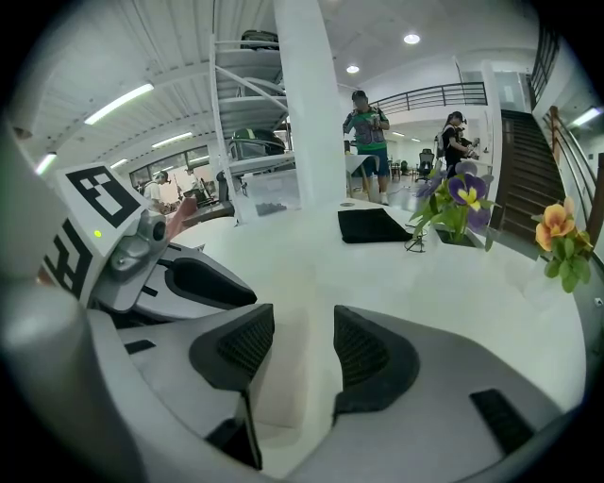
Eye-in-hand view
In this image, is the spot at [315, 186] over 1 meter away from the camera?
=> no
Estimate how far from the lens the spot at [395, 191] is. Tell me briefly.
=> 2.852 meters.
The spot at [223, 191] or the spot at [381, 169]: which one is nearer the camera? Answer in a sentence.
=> The spot at [381, 169] is closer to the camera.
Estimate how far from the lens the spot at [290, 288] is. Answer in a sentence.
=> That's 0.194 meters.
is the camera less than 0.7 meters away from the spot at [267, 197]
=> no
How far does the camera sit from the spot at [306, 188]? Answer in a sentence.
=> Its depth is about 0.866 meters.
